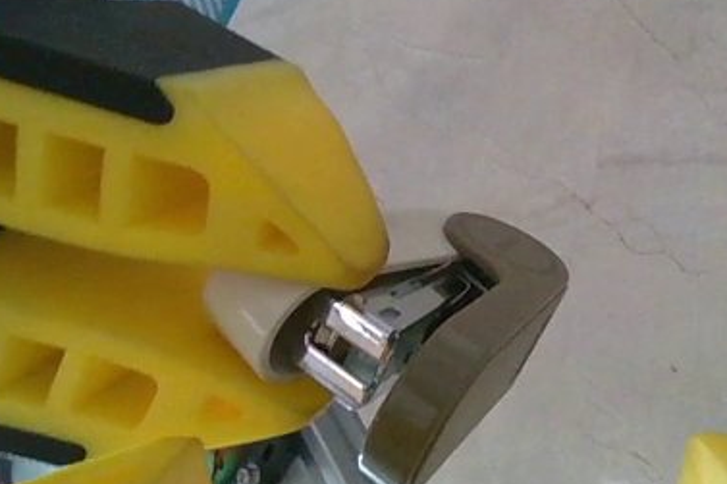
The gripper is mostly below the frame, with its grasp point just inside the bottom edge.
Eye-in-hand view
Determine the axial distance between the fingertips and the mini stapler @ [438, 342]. Approximately 1.7cm.
